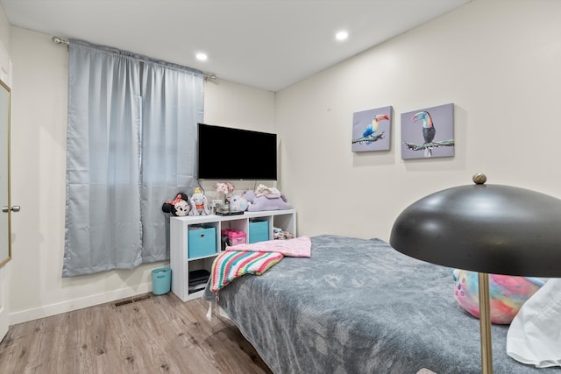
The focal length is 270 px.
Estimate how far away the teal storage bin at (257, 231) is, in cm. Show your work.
Opposite edges: (259, 220), (259, 242)
Real size ≈ 25.4 cm
Size in the image = 242 − 220 = 22 px
Depth = focal length × real size ÷ size in the image = 270 × 25.4 ÷ 22 = 311.7 cm
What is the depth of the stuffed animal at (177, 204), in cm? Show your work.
Opposite edges: (161, 207), (190, 207)
Real size ≈ 31.0 cm
Size in the image = 190 − 161 = 29 px
Depth = focal length × real size ÷ size in the image = 270 × 31.0 ÷ 29 = 288.6 cm
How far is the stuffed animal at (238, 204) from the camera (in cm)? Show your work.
Opposite edges: (229, 203), (248, 203)
Real size ≈ 22.7 cm
Size in the image = 248 − 229 = 19 px
Depth = focal length × real size ÷ size in the image = 270 × 22.7 ÷ 19 = 322.6 cm
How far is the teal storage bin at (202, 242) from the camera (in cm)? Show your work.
Opposite edges: (200, 226), (200, 257)
Real size ≈ 32.7 cm
Size in the image = 257 − 226 = 31 px
Depth = focal length × real size ÷ size in the image = 270 × 32.7 ÷ 31 = 284.8 cm
